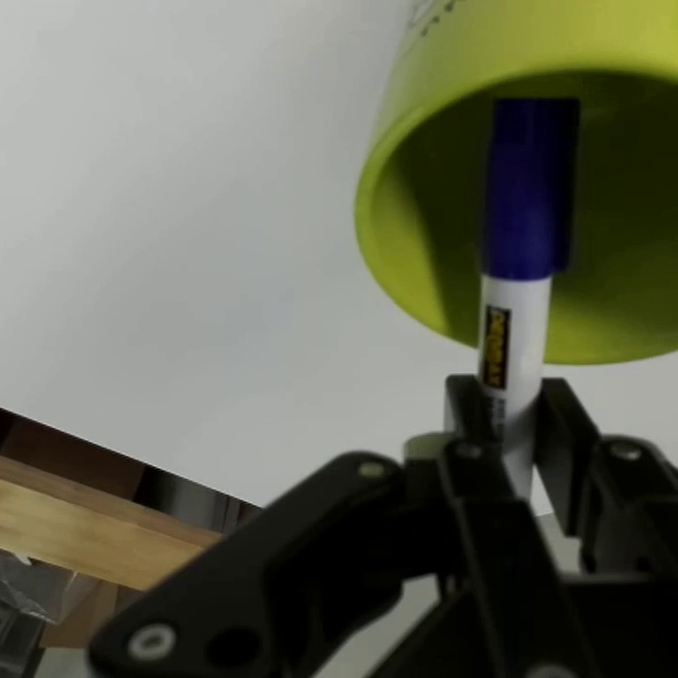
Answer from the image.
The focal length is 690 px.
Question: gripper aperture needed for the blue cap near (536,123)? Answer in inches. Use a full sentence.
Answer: Side to side, the width of the blue cap near (536,123) is about 0.7 inches.

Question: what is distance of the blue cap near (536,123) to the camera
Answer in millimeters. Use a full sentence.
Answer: The blue cap near (536,123) is at a depth of 139 millimeters.

